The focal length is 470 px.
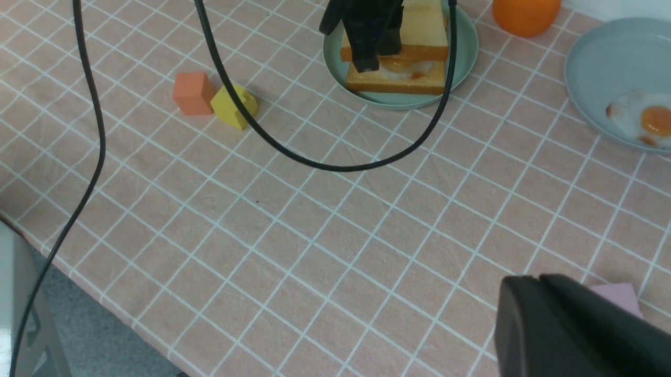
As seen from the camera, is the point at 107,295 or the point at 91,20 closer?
the point at 107,295

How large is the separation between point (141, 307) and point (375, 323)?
234mm

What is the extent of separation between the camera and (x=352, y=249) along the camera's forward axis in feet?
1.594

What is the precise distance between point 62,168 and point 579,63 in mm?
616

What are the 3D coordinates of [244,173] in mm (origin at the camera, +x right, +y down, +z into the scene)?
(-115, -27, 536)

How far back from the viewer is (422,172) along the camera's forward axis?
1.701 feet

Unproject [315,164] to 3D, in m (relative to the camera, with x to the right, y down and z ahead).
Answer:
(-0.033, -0.036, 0.524)

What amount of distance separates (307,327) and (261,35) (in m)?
0.386

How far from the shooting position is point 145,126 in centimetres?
57.6

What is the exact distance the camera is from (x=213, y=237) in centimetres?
50.3

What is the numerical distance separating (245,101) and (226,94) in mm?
23

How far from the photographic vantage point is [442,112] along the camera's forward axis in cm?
54.8

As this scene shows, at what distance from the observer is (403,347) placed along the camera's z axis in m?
0.440

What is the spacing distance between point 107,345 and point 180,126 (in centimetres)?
90.0

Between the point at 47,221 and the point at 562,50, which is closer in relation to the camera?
the point at 47,221

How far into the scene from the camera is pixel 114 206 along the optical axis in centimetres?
53.0

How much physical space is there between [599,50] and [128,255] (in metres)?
0.583

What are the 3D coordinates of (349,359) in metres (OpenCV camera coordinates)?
(0.004, 0.150, 0.439)

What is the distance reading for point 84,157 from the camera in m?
0.562

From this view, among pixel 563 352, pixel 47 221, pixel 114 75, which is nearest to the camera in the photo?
pixel 563 352

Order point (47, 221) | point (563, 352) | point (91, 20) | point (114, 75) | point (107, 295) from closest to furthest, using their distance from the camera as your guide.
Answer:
point (563, 352)
point (107, 295)
point (47, 221)
point (114, 75)
point (91, 20)

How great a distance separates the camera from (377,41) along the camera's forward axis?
46.6cm

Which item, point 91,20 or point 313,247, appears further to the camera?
point 91,20
